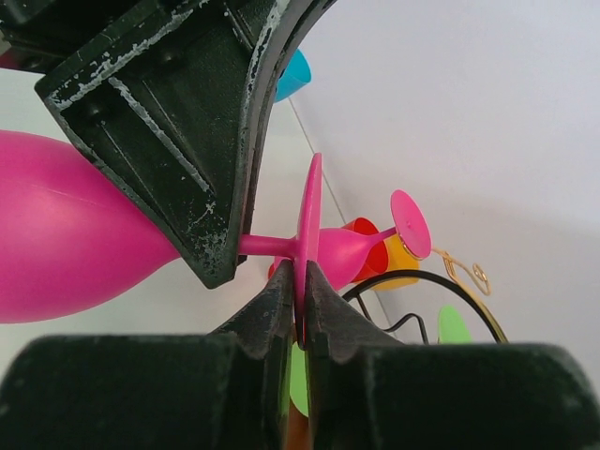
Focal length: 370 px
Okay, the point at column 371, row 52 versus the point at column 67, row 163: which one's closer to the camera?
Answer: The point at column 67, row 163
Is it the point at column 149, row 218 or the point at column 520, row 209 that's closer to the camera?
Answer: The point at column 149, row 218
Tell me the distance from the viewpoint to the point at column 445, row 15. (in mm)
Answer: ~653 millimeters
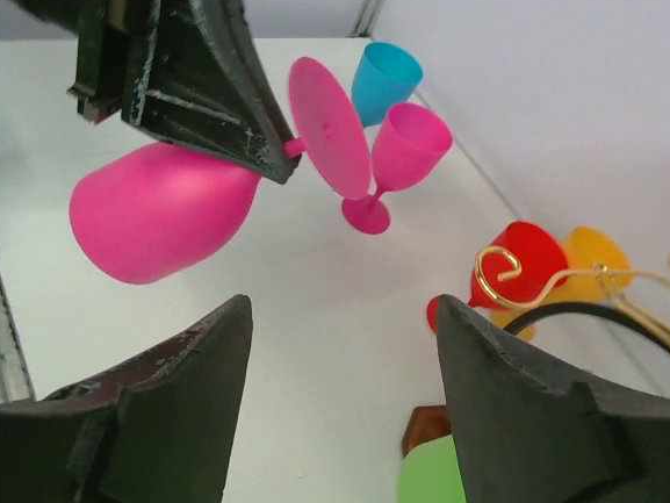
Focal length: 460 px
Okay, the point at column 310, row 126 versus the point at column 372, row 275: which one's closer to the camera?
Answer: The point at column 310, row 126
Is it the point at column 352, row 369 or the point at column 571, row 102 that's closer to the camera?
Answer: The point at column 352, row 369
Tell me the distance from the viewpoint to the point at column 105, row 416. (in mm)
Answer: ~60 millimeters
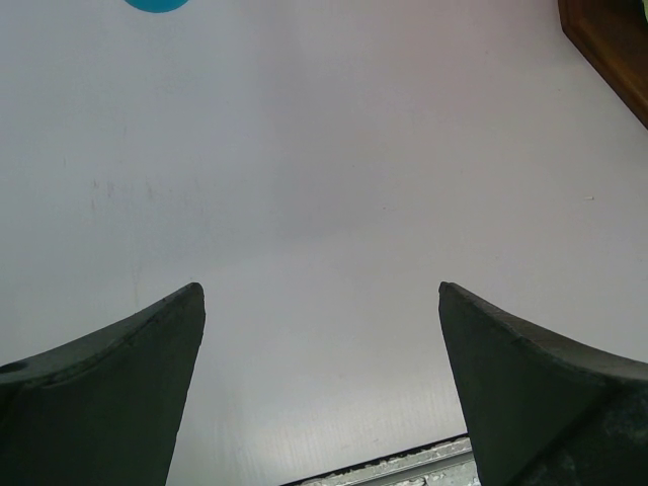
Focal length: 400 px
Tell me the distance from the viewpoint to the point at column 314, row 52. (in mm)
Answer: ~373 millimeters
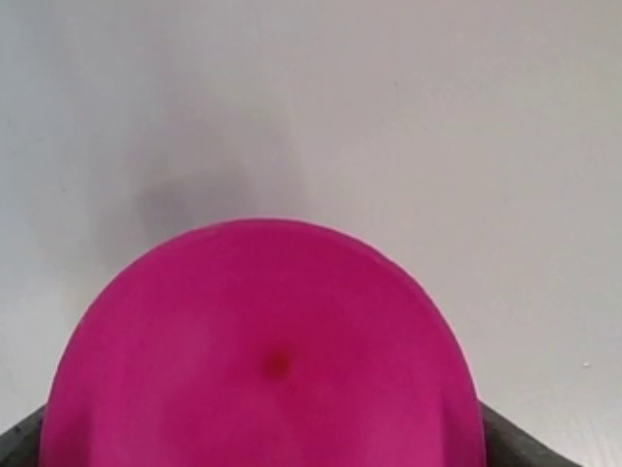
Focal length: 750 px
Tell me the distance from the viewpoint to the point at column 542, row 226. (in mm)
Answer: ~353 millimeters
